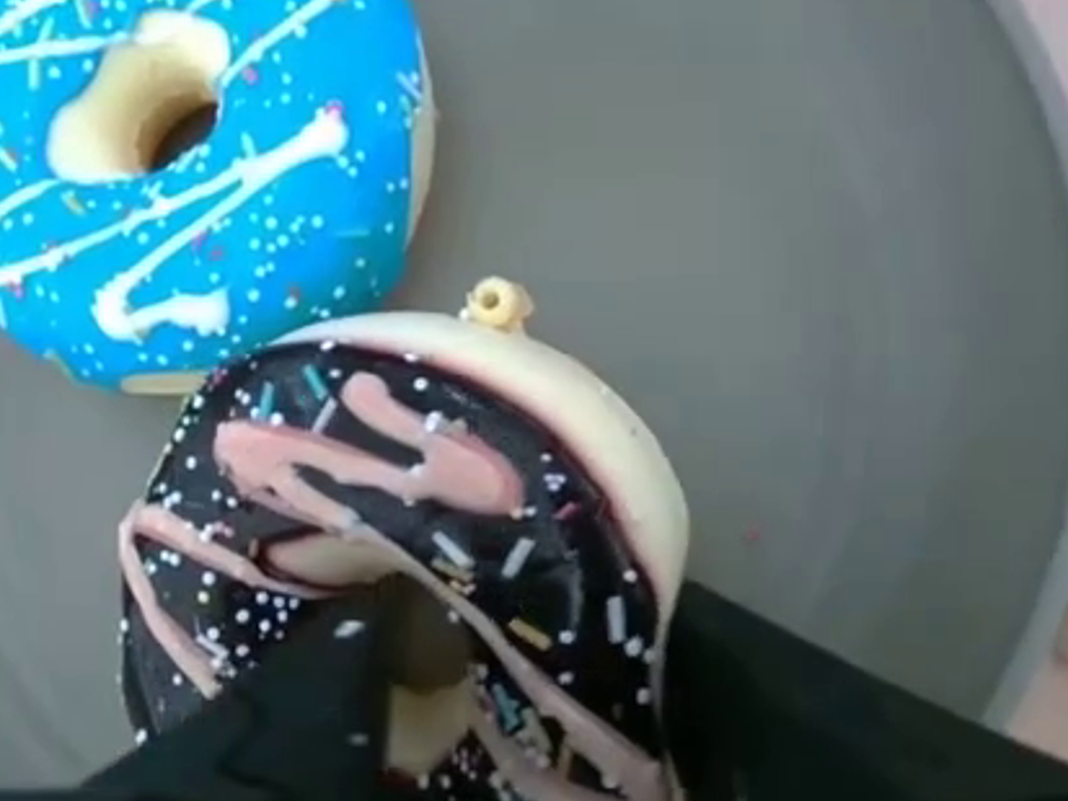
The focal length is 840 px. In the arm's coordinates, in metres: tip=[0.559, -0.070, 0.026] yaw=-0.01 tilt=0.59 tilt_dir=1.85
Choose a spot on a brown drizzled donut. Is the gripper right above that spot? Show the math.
Brown drizzled donut: at (376, 499)
Where the gripper would land: (513, 601)
Error right in the picture ~ -0.011 m
Error up in the picture ~ 0.010 m
Picture right, in the arm's axes = (cos(yaw), sin(yaw)) = (cos(-0.01), sin(-0.01)) = (1.000, -0.010)
Picture up, in the arm's axes = (-sin(yaw), cos(yaw)) = (0.010, 1.000)
Move = error right * picture right + error up * picture up = -0.011 * (1.000, -0.010) + 0.010 * (0.010, 1.000) = (-0.011, 0.010) m
Target = tip + move = (0.559, -0.070) + (-0.011, 0.010) = (0.548, -0.060) m
Distance to move = sqrt((-0.011)**2 + 0.010**2) = 0.015 m
Lined up (within 0.02 m)? 0.015 < 0.02, so yes
